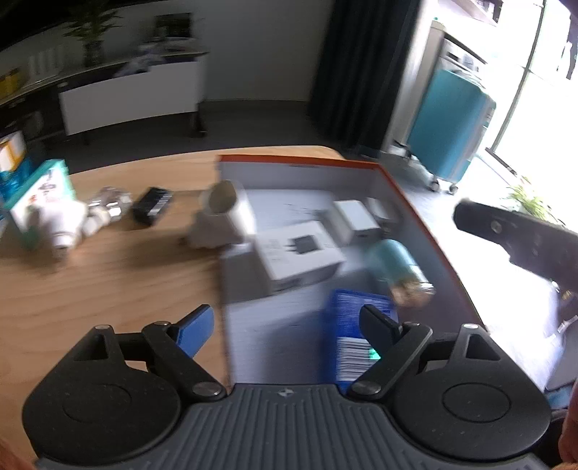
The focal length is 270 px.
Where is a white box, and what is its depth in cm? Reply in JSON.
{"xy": [300, 249], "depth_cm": 25.4}
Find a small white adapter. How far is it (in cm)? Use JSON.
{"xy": [356, 217], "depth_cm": 30.1}
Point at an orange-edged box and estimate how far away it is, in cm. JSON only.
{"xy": [397, 226], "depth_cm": 31.8}
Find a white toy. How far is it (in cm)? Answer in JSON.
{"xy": [61, 231], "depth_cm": 20.8}
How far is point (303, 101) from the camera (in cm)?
158.4
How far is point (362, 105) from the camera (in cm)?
112.0
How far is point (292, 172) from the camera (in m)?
0.343
